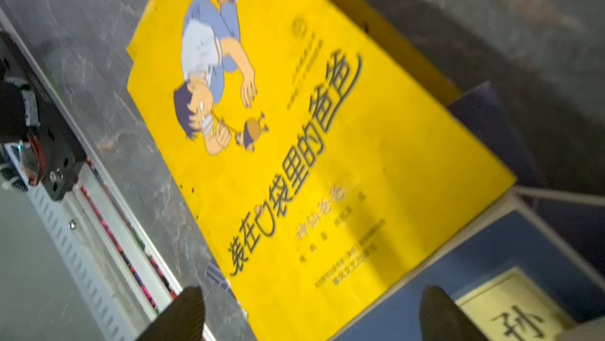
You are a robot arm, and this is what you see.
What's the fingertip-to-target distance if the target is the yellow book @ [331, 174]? I estimate 5.5 centimeters.
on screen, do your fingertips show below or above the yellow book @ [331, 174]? The fingertips appear below the yellow book @ [331, 174] in the 2D image.
